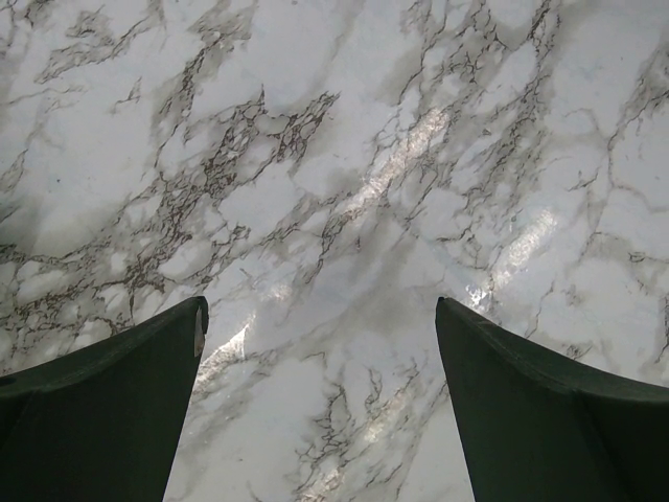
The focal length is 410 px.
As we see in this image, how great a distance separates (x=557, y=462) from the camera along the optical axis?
6.9cm

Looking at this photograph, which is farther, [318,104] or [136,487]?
[318,104]

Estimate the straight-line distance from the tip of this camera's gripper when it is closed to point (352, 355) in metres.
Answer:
0.15

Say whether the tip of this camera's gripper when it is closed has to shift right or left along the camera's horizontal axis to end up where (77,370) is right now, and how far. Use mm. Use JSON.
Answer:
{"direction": "left", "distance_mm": 46}

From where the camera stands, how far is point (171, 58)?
305mm

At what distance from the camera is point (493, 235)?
0.31m

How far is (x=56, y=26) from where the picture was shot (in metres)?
0.30

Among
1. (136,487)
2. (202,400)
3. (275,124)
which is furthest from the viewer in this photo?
(275,124)

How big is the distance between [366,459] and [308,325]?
0.10m

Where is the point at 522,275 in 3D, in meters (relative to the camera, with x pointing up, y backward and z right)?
(-0.015, -0.307, 0.139)

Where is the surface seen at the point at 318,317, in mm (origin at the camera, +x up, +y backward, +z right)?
(-44, -294, -14)

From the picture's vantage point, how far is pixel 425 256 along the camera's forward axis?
0.30 meters

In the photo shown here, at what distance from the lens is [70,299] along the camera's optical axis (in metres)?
0.28

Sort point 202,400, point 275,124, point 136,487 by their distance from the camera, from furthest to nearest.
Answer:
point 275,124, point 202,400, point 136,487

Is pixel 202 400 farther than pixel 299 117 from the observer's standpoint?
No

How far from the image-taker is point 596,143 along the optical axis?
32.1 centimetres

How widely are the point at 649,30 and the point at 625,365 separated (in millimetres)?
272

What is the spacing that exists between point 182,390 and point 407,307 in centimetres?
19.9

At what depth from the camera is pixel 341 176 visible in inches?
12.01

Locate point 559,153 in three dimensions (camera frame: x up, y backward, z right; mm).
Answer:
(81, -318, 174)

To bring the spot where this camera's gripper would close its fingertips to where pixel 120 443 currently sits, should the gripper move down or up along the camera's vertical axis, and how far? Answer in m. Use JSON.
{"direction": "down", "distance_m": 0.024}

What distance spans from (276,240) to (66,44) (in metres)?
0.21

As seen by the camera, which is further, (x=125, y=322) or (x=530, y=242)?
(x=530, y=242)

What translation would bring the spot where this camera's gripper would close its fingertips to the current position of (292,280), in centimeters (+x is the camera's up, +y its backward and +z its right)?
(0.1, -14.6, -2.6)

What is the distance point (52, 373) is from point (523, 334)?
298 mm

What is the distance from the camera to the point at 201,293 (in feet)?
0.95
